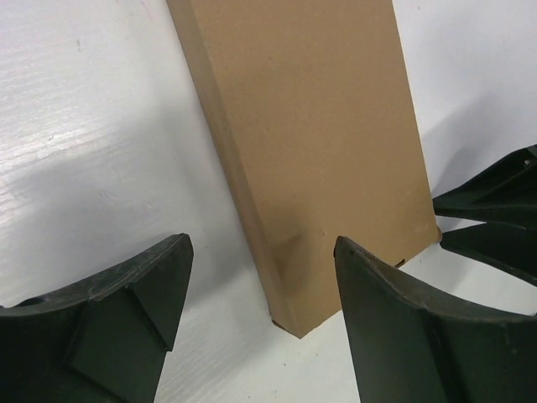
### Is the thin kraft paper box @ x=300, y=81 located on the left relative to the gripper in this image? (yes/no)
no

### If the hand keeps moving straight where it points, how far until the fingertips are level with the thin kraft paper box? Measure in m.
0.074 m

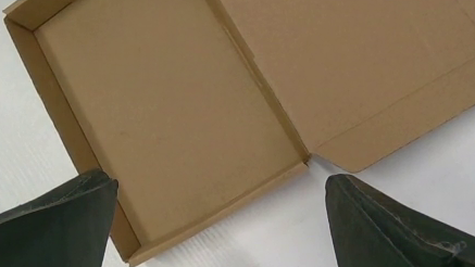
### Is the box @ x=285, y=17 located on the left relative to the gripper in this image? (yes/no)
no

### If the hand keeps moving straight where it points, how far until the fingertips are level with the box? Measure in m.
0.145 m

